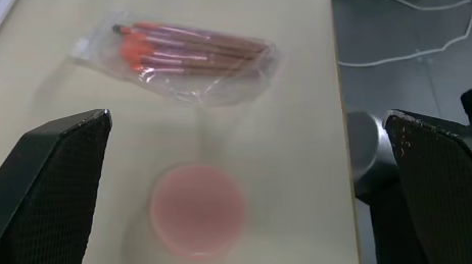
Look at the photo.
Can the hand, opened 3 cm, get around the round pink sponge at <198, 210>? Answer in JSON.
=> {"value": false}
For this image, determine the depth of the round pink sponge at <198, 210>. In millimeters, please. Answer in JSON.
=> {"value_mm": 227}
